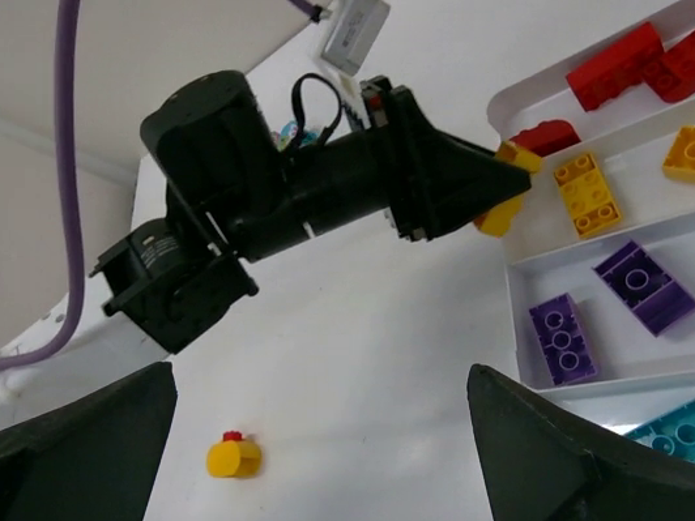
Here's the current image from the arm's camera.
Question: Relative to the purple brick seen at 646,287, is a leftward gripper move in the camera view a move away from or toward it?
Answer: Away from

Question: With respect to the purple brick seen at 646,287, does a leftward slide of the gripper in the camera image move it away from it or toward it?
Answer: Away from it

